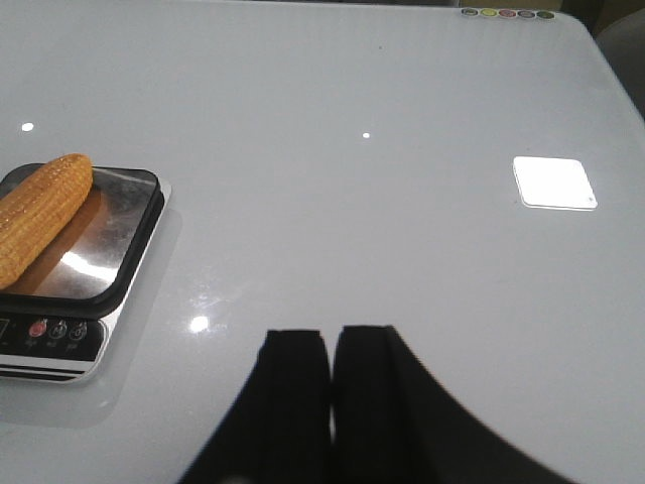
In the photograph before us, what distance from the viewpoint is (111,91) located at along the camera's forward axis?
59.5 centimetres

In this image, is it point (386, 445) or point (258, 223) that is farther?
point (258, 223)

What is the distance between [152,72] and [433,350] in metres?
0.483

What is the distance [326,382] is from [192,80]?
582mm

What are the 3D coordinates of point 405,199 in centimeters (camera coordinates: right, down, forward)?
(8.3, -3.0, 47.7)

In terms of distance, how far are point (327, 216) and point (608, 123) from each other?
344 millimetres

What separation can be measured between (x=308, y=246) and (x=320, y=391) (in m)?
0.346

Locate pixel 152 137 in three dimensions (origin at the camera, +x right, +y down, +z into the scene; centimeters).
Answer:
(-18.0, -10.0, 53.7)

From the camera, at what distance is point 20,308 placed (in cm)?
36.3

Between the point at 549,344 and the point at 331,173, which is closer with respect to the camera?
the point at 549,344

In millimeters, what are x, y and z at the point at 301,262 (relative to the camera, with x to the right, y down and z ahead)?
(-15, 28, 424)

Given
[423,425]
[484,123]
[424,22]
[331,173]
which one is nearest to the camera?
[423,425]

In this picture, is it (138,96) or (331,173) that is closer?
(331,173)

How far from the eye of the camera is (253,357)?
365 mm

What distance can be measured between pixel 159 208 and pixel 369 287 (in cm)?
19.2

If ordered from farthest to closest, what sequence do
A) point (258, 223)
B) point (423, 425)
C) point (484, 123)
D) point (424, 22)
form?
point (424, 22)
point (484, 123)
point (258, 223)
point (423, 425)

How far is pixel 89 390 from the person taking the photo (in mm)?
348

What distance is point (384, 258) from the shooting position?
1.405 feet

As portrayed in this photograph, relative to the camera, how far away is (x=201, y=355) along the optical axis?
0.366m

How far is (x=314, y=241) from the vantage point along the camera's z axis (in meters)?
0.441

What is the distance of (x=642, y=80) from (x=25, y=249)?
2.372ft

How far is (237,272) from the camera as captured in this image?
1.367 feet

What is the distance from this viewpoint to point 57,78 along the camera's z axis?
0.614m
